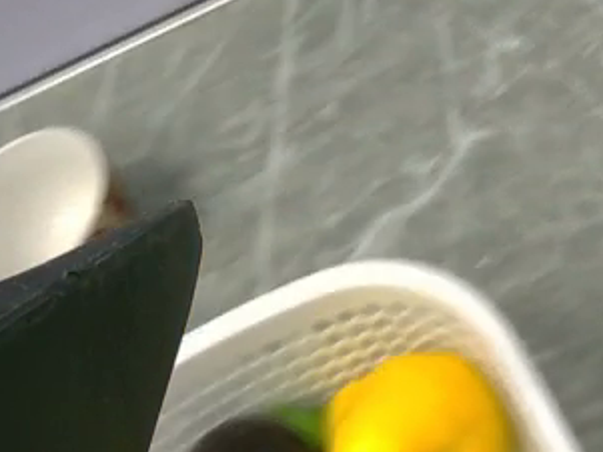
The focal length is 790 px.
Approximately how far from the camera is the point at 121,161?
21.93 inches

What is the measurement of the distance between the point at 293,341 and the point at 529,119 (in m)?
0.183

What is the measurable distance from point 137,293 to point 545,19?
386 mm

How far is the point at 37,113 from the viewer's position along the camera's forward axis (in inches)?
24.38

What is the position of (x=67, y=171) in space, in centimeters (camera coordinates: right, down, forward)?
(-13.9, -3.5, 50.6)

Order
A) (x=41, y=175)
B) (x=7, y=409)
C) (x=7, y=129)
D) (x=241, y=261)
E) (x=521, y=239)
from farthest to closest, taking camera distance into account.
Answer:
(x=7, y=129) > (x=41, y=175) > (x=241, y=261) > (x=521, y=239) > (x=7, y=409)

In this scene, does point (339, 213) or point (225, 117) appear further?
point (225, 117)

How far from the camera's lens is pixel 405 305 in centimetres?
33.0

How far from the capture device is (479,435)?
0.314 metres

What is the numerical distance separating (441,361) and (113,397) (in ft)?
0.728

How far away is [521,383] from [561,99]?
0.202 m

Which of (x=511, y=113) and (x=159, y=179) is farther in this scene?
(x=159, y=179)

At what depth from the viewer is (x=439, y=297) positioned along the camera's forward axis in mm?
309

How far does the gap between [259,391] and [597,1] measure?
290 mm

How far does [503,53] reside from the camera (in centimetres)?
45.3

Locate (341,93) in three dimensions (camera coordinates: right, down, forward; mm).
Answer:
(25, -84, 496)

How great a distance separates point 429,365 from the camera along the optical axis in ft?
1.067

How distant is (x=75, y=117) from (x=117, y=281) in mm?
501

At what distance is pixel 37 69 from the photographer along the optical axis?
640mm

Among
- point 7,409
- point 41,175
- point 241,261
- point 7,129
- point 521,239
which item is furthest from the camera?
point 7,129

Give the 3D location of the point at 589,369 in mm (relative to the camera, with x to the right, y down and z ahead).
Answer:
(132, 67, 356)

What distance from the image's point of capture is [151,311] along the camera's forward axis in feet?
0.447

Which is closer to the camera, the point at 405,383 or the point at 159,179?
the point at 405,383
